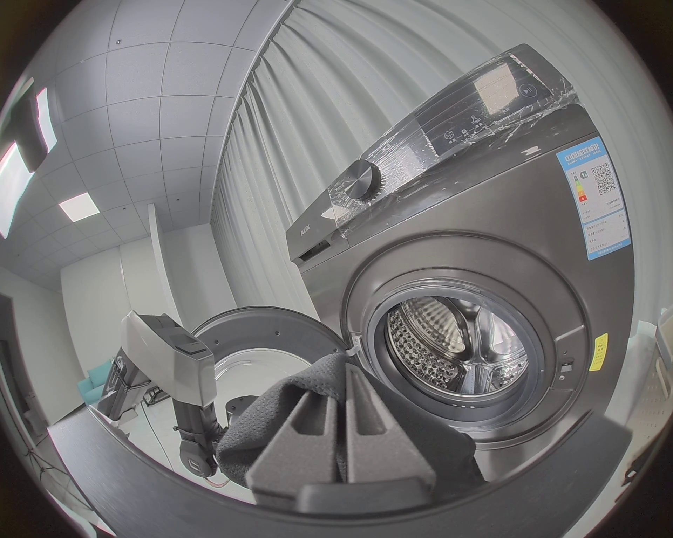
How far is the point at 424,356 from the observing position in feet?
1.64

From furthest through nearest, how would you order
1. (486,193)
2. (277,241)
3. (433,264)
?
(277,241) > (433,264) > (486,193)

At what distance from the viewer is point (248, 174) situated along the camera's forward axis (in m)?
1.66

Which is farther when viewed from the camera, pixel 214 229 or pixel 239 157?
pixel 214 229

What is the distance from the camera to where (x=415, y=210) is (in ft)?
0.71

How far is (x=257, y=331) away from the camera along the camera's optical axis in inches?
13.39

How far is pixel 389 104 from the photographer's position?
2.028 ft

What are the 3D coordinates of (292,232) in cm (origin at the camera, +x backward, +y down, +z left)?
(-44.9, -9.2, 11.2)

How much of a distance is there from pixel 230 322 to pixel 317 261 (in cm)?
22.5

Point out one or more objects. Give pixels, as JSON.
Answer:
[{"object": "cloth", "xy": [280, 414]}]

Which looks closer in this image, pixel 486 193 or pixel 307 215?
pixel 486 193

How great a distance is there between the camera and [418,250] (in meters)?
0.24

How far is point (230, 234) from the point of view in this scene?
267.9cm

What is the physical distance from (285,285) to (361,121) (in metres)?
1.41

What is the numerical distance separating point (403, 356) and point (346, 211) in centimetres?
38.1

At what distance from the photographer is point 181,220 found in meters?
3.10

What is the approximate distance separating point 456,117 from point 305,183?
1083mm

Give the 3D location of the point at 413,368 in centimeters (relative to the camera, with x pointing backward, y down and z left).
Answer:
(-41.9, 26.1, -19.8)
